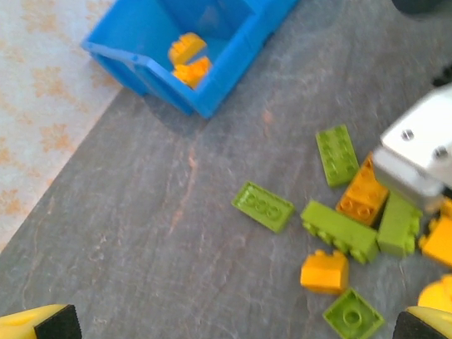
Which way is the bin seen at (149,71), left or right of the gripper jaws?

left

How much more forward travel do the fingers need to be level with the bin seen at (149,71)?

33.9 centimeters

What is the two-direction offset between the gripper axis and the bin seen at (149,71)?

10.4 centimeters left / 4.2 centimeters up

